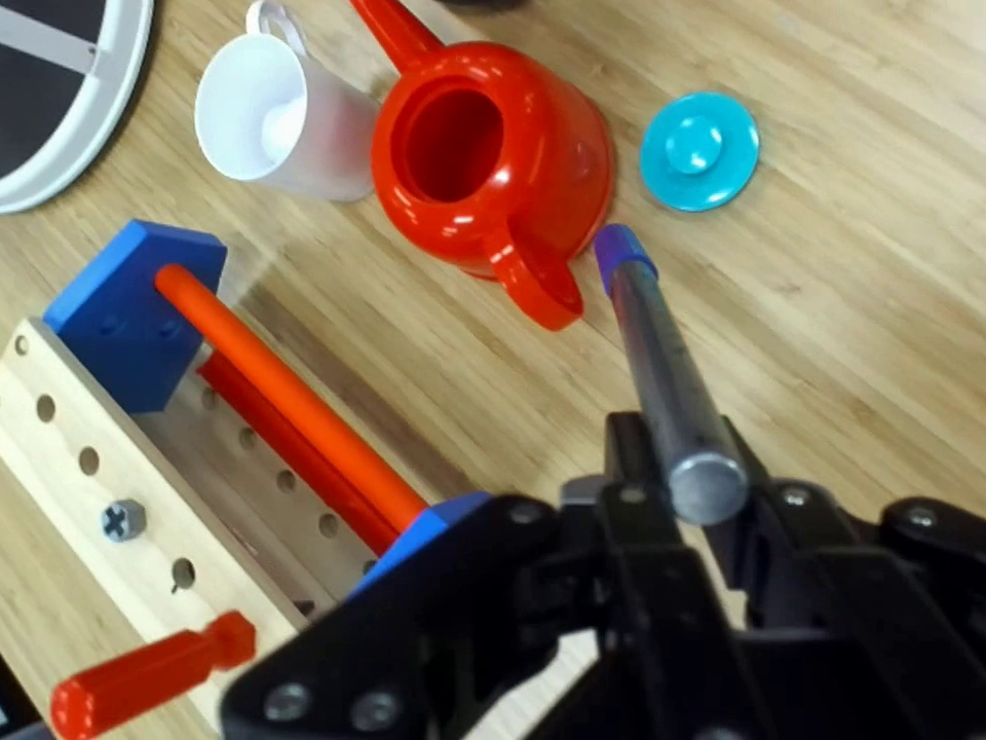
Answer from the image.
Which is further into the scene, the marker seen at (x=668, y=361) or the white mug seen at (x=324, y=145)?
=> white mug
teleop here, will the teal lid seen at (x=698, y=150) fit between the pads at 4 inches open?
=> Yes
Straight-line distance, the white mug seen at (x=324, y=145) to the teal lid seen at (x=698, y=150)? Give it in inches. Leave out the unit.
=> 7.3
